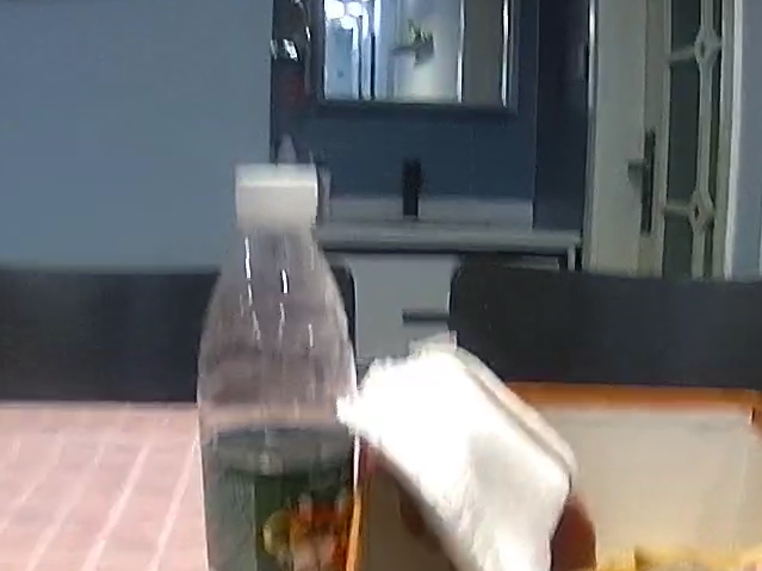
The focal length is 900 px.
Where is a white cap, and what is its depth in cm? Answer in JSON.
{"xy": [278, 197], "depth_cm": 32.7}
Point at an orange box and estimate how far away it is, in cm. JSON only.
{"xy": [675, 466], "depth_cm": 47.5}
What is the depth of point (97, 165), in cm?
200.0
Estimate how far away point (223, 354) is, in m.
0.344
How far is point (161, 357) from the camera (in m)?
0.866
